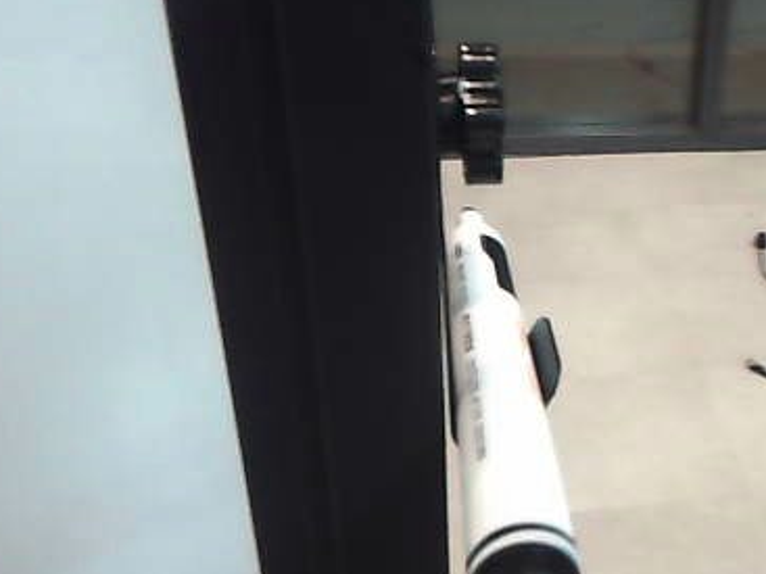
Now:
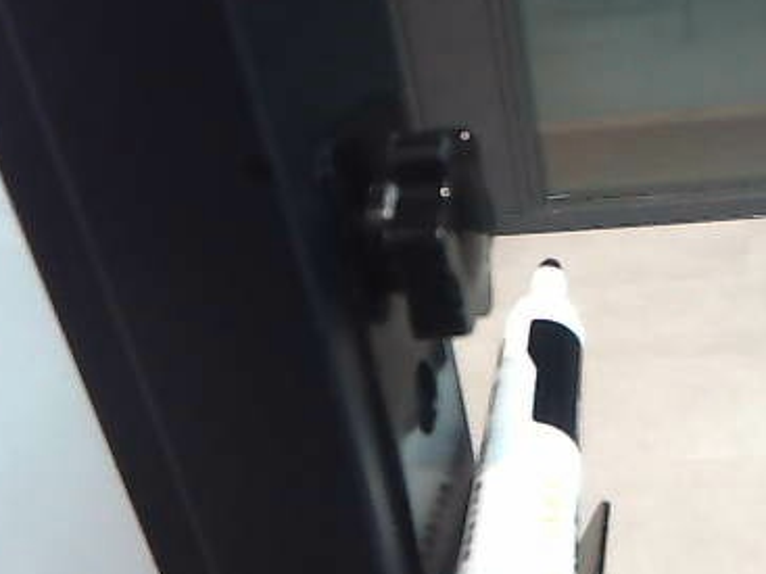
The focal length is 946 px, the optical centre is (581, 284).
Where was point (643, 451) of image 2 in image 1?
hidden
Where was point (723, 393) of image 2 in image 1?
hidden
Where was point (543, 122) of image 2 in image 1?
hidden
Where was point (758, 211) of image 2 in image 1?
hidden
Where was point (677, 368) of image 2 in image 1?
hidden
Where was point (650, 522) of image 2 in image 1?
hidden
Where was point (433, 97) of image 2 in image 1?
hidden
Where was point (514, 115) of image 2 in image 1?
hidden
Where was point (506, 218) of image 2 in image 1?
hidden
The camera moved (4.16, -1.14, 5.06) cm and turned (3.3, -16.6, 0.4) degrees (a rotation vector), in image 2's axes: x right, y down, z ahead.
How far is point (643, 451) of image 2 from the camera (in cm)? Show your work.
Same point in image 1: hidden, so can't triangulate
Estimated depth ≈ 148.9 cm
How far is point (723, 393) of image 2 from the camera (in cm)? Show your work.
Same point in image 1: hidden, so can't triangulate
Estimated depth ≈ 161.0 cm
